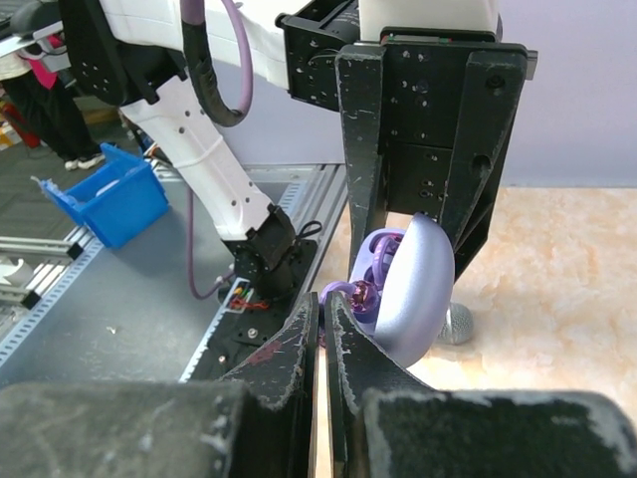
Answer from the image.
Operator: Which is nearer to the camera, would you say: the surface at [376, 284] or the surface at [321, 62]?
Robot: The surface at [376, 284].
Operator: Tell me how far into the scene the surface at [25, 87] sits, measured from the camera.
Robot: 271.1 cm.
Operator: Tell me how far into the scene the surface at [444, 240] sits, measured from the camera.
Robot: 15.9 cm.
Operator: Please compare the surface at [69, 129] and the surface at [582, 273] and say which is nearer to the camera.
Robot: The surface at [582, 273].
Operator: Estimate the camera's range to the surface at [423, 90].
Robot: 18.9 cm.
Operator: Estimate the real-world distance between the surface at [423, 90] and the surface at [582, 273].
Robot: 47.1 cm.
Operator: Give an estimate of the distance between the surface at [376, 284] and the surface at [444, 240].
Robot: 3.3 cm.
